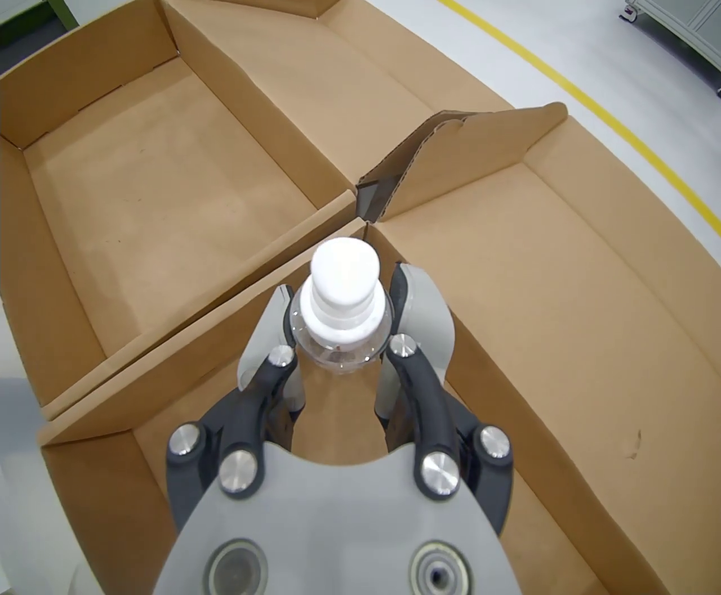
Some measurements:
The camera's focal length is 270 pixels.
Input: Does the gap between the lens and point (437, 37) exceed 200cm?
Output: no
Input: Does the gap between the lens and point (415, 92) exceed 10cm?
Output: yes
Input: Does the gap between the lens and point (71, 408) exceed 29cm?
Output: no
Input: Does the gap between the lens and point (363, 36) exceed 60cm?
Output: no
